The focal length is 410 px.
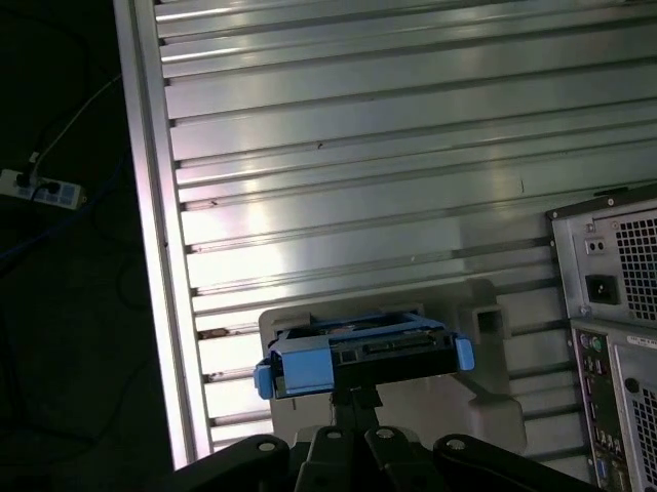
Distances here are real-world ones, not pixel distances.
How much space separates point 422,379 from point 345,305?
9.6 cm

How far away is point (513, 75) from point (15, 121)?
1387mm

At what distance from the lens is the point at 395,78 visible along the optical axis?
0.385m

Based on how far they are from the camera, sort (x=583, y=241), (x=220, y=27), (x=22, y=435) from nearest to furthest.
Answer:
(x=583, y=241), (x=220, y=27), (x=22, y=435)

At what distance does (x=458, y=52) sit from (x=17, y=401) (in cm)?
142.2

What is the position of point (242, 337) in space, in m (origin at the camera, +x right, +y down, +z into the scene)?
(-0.077, 0.079, 0.373)

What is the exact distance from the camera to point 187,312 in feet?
1.220

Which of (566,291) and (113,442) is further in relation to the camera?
(113,442)

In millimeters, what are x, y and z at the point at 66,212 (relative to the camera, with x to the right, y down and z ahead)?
(-765, -116, 1183)

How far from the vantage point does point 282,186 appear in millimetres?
379

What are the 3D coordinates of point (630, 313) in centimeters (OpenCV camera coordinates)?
(23.6, 4.8, 31.2)

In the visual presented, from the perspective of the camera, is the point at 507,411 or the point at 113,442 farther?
the point at 113,442

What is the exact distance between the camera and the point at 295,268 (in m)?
0.376

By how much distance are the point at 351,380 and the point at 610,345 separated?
23.3 centimetres

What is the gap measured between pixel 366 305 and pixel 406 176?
126 millimetres

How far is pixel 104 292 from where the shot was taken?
1176mm

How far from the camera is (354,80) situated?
1.260ft

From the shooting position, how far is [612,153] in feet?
1.263

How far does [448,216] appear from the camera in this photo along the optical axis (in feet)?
1.247

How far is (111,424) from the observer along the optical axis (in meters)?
1.165

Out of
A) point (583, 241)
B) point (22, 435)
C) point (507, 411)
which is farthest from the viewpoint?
point (22, 435)

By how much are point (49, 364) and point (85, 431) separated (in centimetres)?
22.0

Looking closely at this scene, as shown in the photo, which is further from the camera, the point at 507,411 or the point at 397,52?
the point at 397,52
